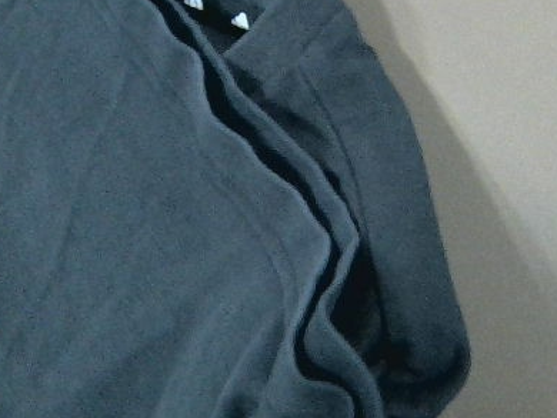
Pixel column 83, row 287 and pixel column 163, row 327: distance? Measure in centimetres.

3.5

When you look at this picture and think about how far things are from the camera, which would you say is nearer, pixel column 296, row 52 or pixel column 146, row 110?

pixel column 296, row 52

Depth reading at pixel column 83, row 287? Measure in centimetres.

22.2

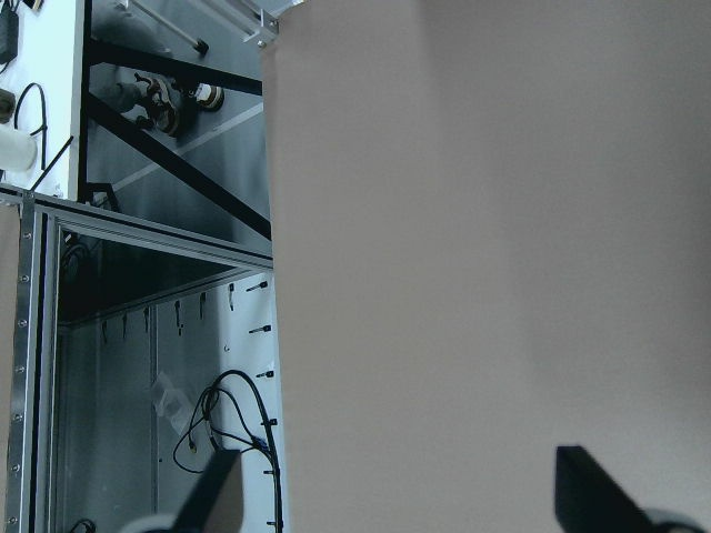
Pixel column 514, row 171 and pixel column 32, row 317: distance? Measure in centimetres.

73.8

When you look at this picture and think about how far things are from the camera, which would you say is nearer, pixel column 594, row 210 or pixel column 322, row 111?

pixel column 594, row 210

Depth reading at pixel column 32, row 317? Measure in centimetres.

79.2

